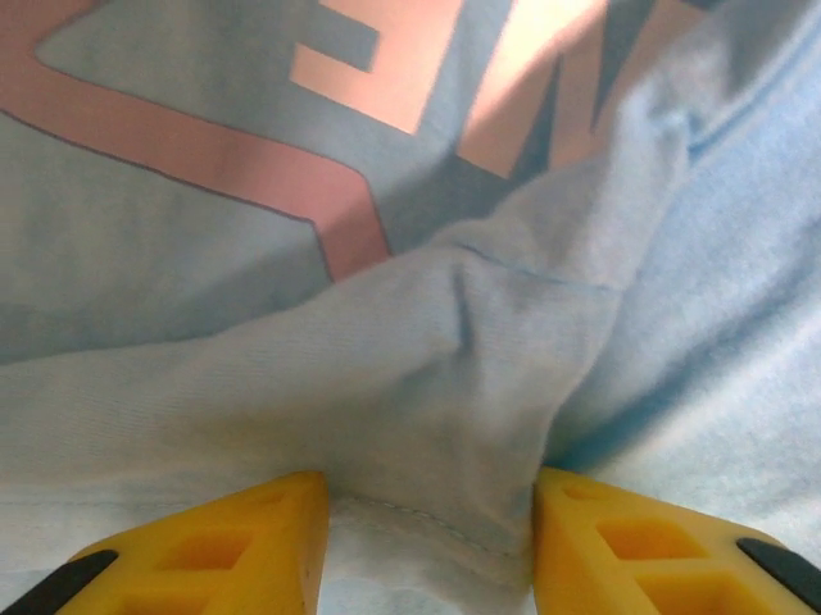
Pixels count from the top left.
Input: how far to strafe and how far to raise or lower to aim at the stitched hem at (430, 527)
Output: 0.0 inches right; 0.3 inches down
